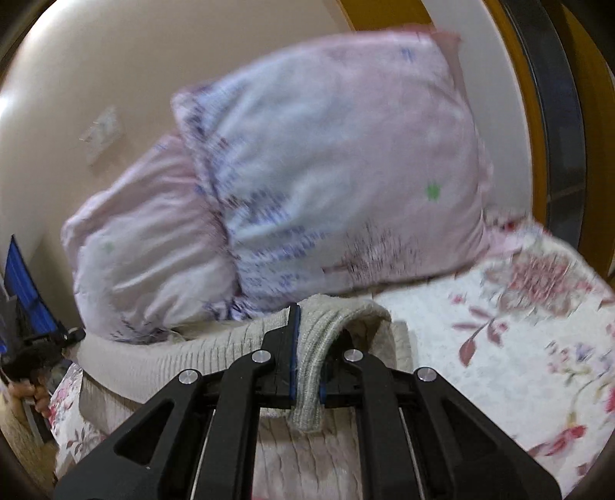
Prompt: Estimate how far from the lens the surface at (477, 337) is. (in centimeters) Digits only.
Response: 20.3

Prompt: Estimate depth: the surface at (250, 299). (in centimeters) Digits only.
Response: 35.6

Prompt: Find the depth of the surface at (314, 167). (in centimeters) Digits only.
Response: 26.3

